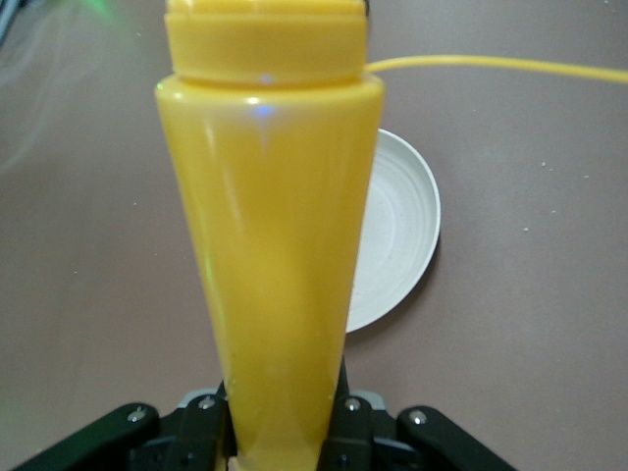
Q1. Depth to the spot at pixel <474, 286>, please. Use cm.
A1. That's 29 centimetres.

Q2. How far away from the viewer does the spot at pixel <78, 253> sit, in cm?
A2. 47 centimetres, roughly.

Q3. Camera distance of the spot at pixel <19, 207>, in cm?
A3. The spot at pixel <19, 207> sits about 56 centimetres away.

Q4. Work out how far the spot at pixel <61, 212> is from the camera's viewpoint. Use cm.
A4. It's roughly 52 centimetres from the lens.

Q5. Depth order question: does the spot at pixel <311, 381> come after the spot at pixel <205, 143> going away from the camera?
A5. Yes.

